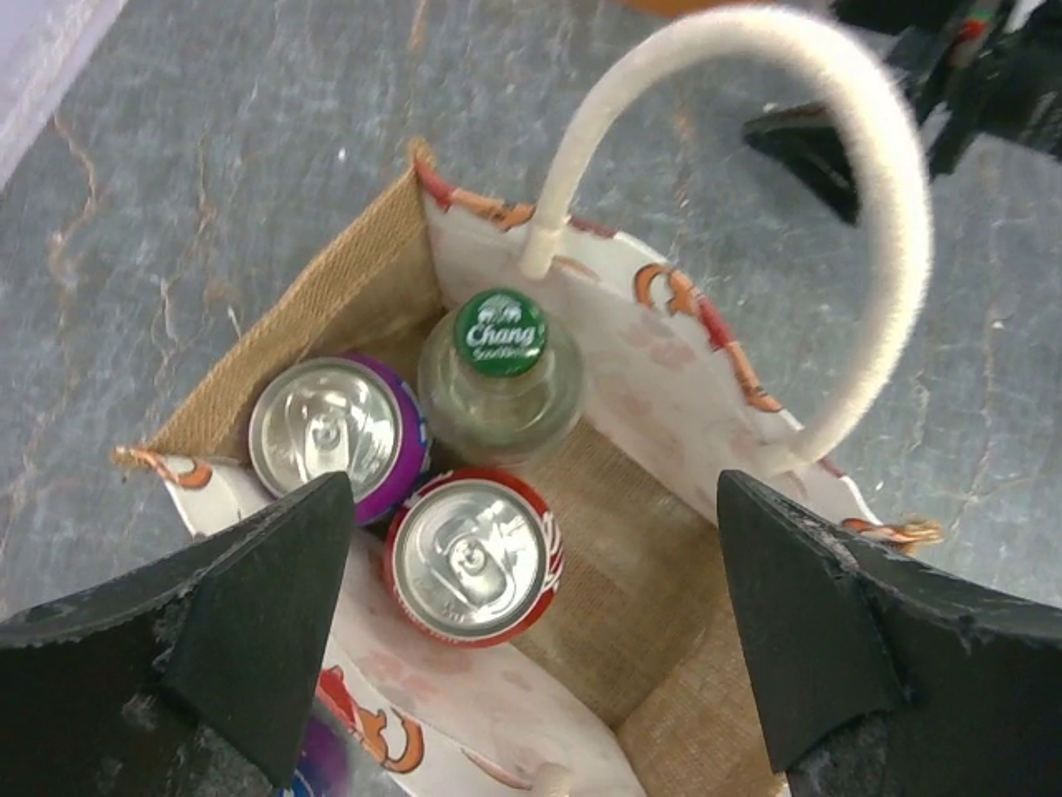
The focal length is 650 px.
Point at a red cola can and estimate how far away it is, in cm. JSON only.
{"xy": [473, 560], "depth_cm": 22.3}
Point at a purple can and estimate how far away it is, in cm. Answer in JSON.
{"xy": [344, 414], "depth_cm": 23.0}
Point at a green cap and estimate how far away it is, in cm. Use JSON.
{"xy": [500, 327], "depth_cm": 18.3}
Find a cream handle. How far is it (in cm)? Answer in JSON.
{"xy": [838, 67], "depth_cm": 11.4}
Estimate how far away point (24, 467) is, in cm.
32.9
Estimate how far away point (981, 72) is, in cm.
23.4
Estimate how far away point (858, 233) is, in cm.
37.9
